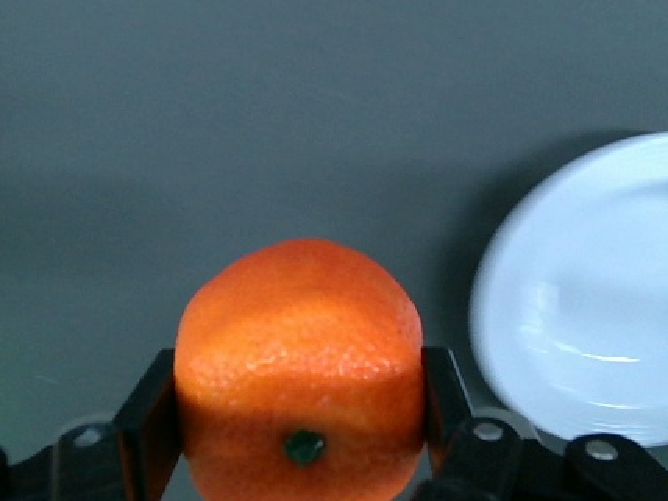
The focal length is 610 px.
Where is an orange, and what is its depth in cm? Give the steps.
Position in the image: (300, 369)
Edge pixels: (177, 388), (422, 381)
Apparent span = sqrt((422 - 177)^2 + (388 - 381)^2) = 245 px
Actual span ≈ 5.6 cm
Distance from the camera = focal length * actual span / apparent span = 610 * 5.6 / 245 = 13.9 cm
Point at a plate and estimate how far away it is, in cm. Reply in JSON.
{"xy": [654, 292], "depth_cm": 39.1}
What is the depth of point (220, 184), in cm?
36.9
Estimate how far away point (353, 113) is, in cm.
35.7
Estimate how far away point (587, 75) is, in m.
0.355
